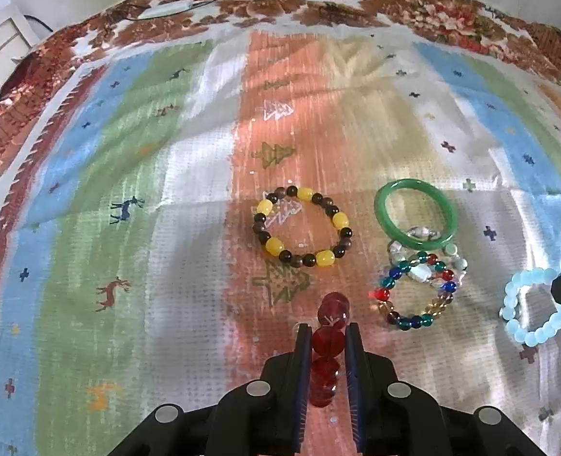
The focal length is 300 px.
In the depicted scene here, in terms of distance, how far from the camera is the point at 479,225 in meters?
0.231

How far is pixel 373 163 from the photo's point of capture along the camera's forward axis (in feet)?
0.899

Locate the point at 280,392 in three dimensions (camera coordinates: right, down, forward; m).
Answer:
(-0.001, 0.047, 0.076)

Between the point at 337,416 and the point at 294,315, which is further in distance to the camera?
the point at 294,315

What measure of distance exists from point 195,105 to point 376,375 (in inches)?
14.24

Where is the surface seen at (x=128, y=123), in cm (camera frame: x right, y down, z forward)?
(-20.1, -13.8, 33.5)

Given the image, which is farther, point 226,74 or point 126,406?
point 226,74

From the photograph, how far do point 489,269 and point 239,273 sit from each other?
0.208 metres

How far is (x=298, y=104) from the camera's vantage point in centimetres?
33.3

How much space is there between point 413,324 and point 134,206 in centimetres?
25.8

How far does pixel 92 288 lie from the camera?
212mm

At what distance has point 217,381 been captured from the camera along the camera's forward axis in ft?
0.562

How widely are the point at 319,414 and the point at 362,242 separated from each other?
134 mm

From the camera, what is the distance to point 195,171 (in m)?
0.276

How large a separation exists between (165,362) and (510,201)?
35.0 centimetres

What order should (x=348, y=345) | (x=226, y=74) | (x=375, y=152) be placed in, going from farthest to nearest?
(x=226, y=74) > (x=375, y=152) > (x=348, y=345)

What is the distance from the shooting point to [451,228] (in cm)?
22.6

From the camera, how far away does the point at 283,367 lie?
8.9 cm

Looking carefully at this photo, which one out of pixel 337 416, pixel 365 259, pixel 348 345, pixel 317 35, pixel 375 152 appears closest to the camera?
pixel 348 345

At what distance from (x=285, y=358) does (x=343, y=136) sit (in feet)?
0.844

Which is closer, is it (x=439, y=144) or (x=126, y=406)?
(x=126, y=406)

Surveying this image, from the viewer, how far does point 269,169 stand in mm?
276

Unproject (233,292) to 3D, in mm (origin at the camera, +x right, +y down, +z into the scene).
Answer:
(-34, 45, 208)
